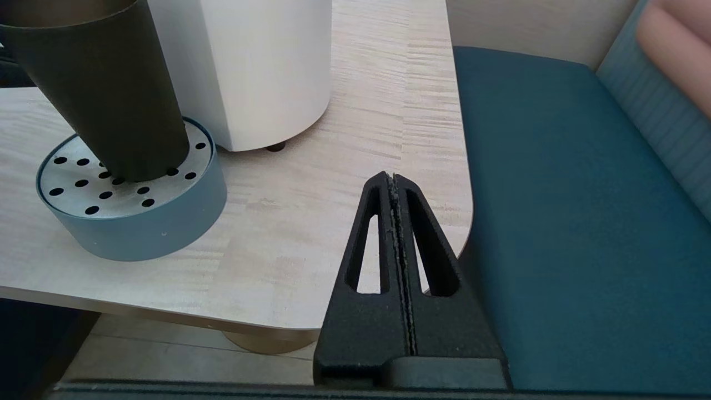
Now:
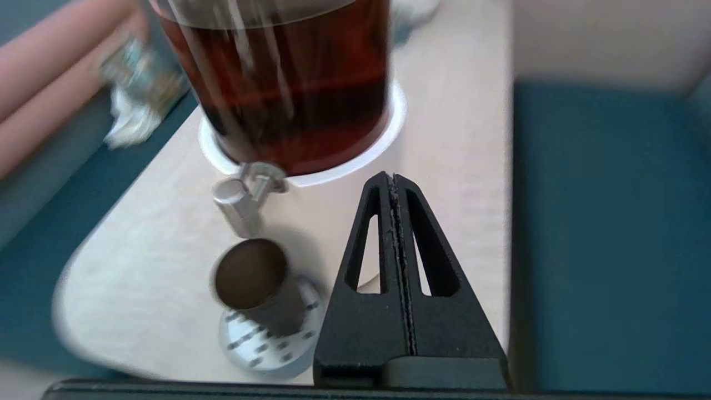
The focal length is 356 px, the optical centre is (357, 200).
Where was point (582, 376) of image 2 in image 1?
[537, 301]
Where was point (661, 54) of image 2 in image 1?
[568, 33]
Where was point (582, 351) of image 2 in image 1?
[534, 276]
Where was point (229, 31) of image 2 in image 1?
out of view
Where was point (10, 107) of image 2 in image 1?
out of view
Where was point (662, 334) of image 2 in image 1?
[607, 254]
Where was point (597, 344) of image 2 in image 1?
[548, 268]
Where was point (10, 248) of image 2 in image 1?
out of view
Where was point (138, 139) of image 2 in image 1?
out of view
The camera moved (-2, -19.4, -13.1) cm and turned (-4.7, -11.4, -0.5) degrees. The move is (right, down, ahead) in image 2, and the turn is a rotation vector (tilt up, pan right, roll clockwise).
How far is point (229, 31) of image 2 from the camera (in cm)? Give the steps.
Match in image 1: out of view, so can't triangulate
Depth: about 21.4 cm
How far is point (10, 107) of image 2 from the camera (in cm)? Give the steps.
Match in image 1: out of view, so can't triangulate
Depth: about 95.5 cm
